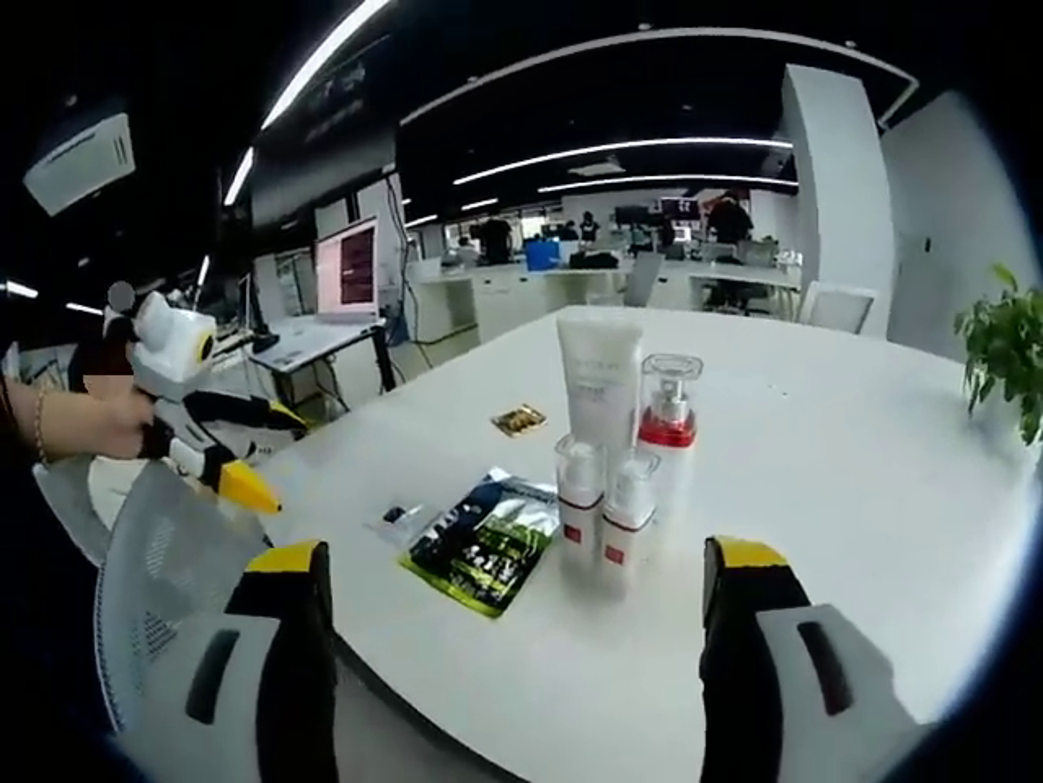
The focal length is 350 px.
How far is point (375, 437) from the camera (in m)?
0.510
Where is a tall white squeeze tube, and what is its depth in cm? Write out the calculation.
Position in the image: (598, 341)
Opposite edges: (567, 389), (638, 389)
Span in the image = 638 - 567 = 71 px
Physical span ≈ 4.9 cm
Distance from the camera = focal length * physical span / span in the image = 350 * 4.9 / 71 = 24.2 cm
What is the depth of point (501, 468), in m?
0.404
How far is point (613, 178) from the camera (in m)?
4.861
